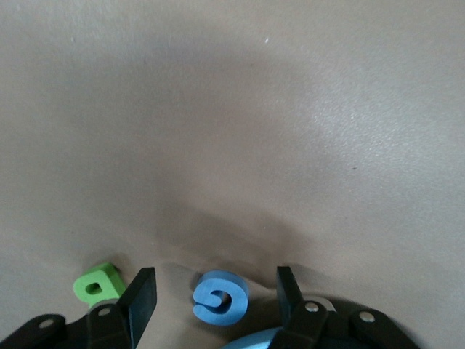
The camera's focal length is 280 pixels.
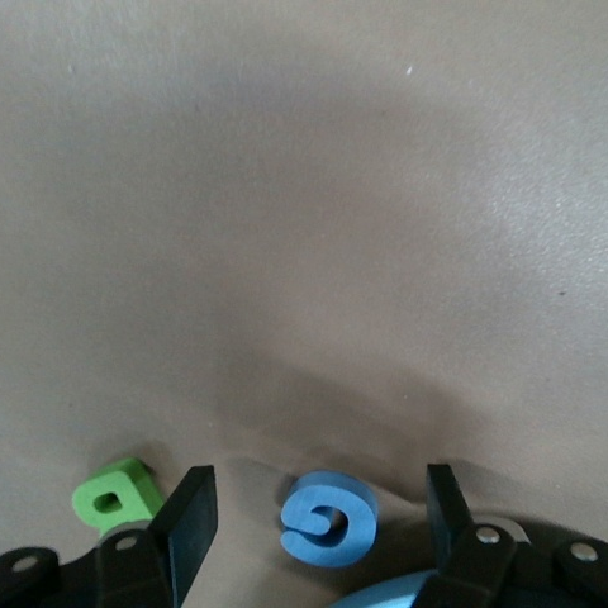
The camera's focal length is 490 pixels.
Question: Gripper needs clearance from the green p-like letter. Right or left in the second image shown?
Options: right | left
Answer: right

